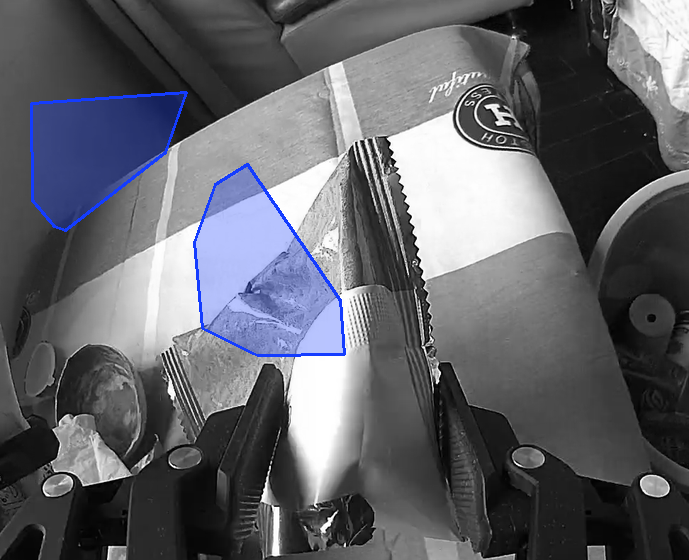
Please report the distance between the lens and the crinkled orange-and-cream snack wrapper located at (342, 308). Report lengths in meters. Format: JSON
{"estimate_m": 0.097}
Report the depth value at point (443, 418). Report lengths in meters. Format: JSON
{"estimate_m": 0.094}
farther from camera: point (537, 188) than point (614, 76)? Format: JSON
{"estimate": false}
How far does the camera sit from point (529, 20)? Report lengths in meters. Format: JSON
{"estimate_m": 1.016}
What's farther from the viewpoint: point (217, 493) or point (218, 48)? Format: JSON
{"estimate": "point (218, 48)"}
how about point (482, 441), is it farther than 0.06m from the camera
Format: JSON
{"estimate": true}
